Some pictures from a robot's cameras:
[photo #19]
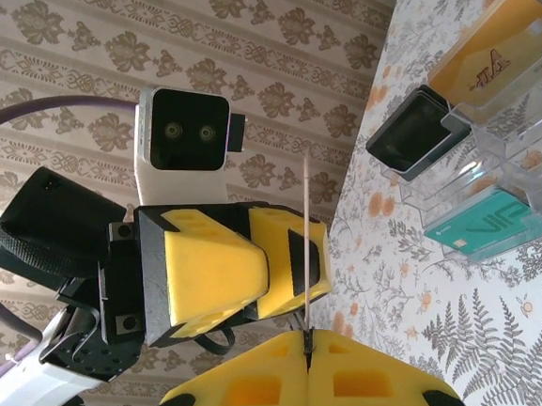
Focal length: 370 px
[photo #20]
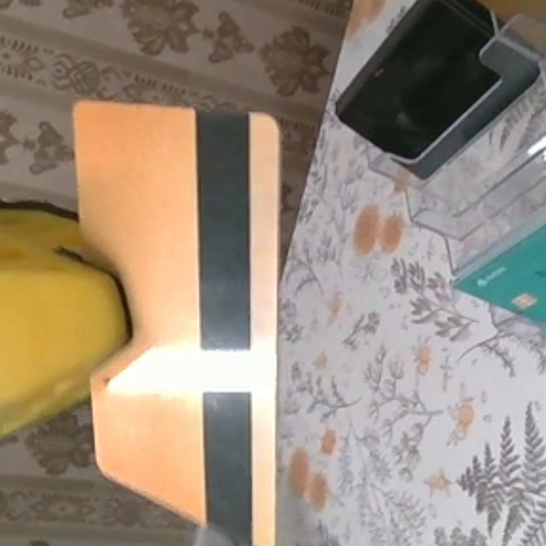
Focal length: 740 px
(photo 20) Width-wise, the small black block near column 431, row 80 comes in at 59 mm.
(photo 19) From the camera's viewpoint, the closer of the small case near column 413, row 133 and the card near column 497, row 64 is the card.
